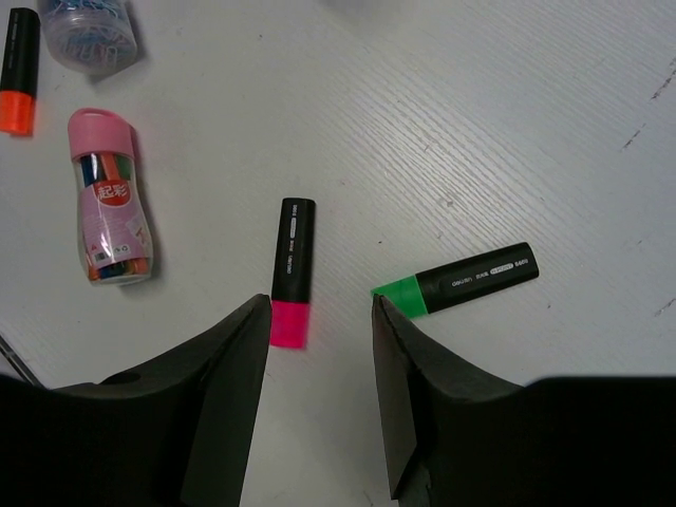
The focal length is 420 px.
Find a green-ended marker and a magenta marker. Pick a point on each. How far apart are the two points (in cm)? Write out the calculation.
Green-ended marker: pixel (442, 287), depth: about 26.3 cm
Magenta marker: pixel (292, 280), depth: about 28.6 cm
Gap across the image: about 9.8 cm
Depth gap = 28.6 - 26.3 = 2.3 cm
Total distance = sqrt(gap across the image^2 + depth gap^2) = sqrt(9.8^2 + 2.3^2) = 10.1 cm
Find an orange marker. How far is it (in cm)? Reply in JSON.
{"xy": [22, 44], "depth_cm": 34.6}
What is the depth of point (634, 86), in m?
0.251
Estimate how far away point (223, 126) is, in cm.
31.5
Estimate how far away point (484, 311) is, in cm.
27.1
